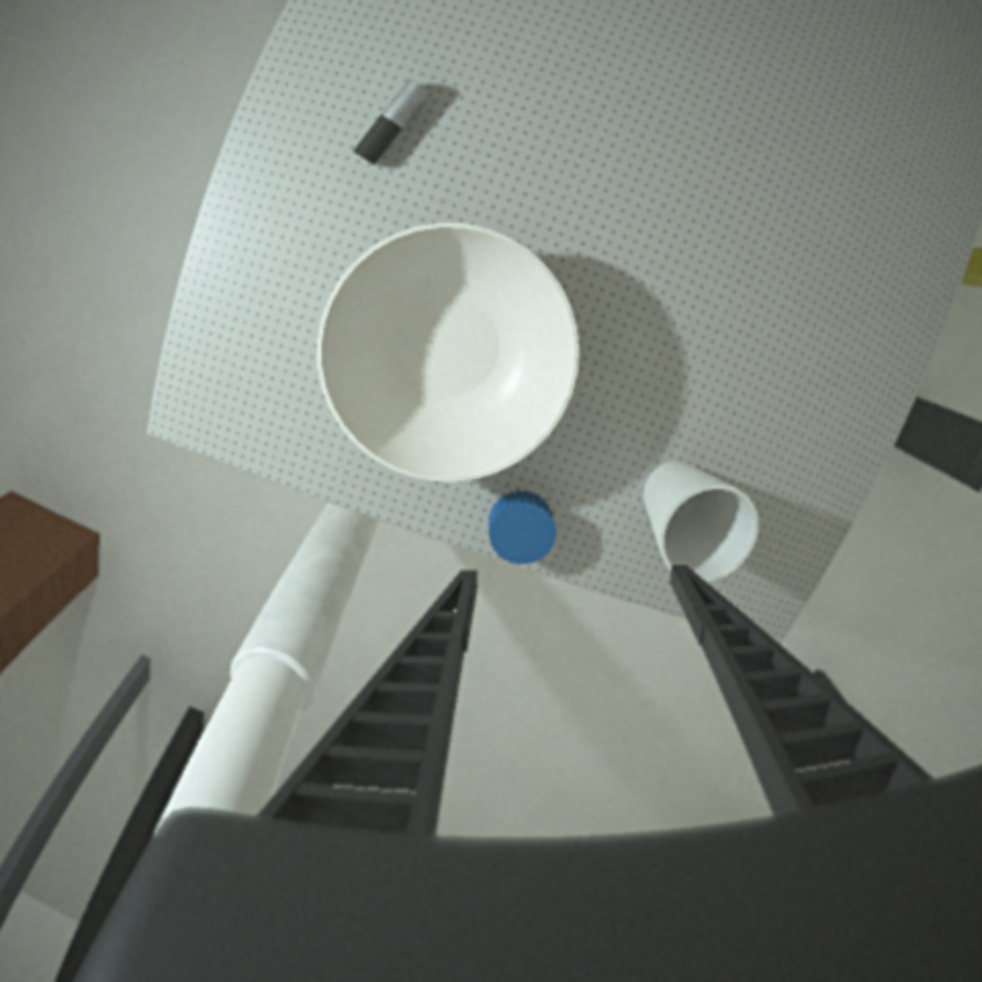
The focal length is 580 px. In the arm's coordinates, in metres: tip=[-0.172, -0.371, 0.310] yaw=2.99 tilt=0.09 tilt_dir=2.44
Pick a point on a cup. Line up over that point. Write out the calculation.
Cup: pixel (700, 522)
Spot straight below the gripper: (511, 367)
Offset right in the picture ~ 0.157 m
Offset up in the picture ~ -0.131 m
Picture right, in the arm's axes = (cos(yaw), sin(yaw)) = (cos(2.99), sin(2.99)) = (-0.989, 0.151)
Picture up, in the arm's axes = (-sin(yaw), cos(yaw)) = (-0.151, -0.989)
Move = offset right * picture right + offset up * picture up = 0.157 * (-0.989, 0.151) + (-0.131) * (-0.151, -0.989) = (-0.135, 0.153) m
Target = tip + move = (-0.172, -0.371) + (-0.135, 0.153) = (-0.307, -0.218) m
Distance to move = sqrt((-0.135)**2 + 0.153**2) = 0.204 m
Lined up before the move (within 0.02 m)? 0.204 >= 0.02, so no
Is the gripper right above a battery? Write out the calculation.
Battery: pixel (391, 121)
Spot straight below the gripper: (511, 367)
Offset right in the picture ~ -0.083 m
Offset up in the picture ~ 0.193 m
Picture right, in the arm's axes = (cos(yaw), sin(yaw)) = (cos(2.99), sin(2.99)) = (-0.989, 0.151)
Picture up, in the arm's axes = (-sin(yaw), cos(yaw)) = (-0.151, -0.989)
Move = offset right * picture right + offset up * picture up = -0.083 * (-0.989, 0.151) + 0.193 * (-0.151, -0.989) = (0.053, -0.203) m
Target = tip + move = (-0.172, -0.371) + (0.053, -0.203) = (-0.119, -0.574) m
Distance to move = sqrt(0.053**2 + (-0.203)**2) = 0.210 m
Lined up (within 0.02 m)? 0.210 >= 0.02, so no
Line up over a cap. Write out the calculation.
Cap: pixel (522, 526)
Spot straight below the gripper: (511, 367)
Offset right in the picture ~ 0.005 m
Offset up in the picture ~ -0.125 m
Picture right, in the arm's axes = (cos(yaw), sin(yaw)) = (cos(2.99), sin(2.99)) = (-0.989, 0.151)
Picture up, in the arm's axes = (-sin(yaw), cos(yaw)) = (-0.151, -0.989)
Move = offset right * picture right + offset up * picture up = 0.005 * (-0.989, 0.151) + (-0.125) * (-0.151, -0.989) = (0.014, 0.124) m
Target = tip + move = (-0.172, -0.371) + (0.014, 0.124) = (-0.158, -0.247) m
Distance to move = sqrt(0.014**2 + 0.124**2) = 0.125 m
Lined up before the move (within 0.02 m)? 0.125 >= 0.02, so no
